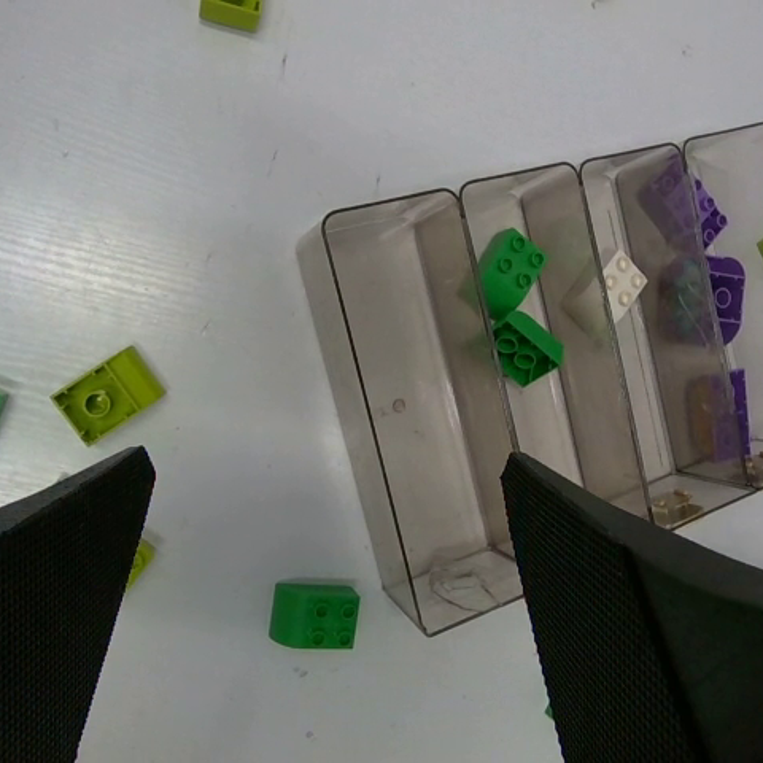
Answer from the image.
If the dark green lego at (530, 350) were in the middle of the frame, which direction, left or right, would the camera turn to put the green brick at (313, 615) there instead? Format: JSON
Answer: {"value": "left"}
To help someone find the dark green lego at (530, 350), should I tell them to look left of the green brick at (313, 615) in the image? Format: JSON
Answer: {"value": "no"}
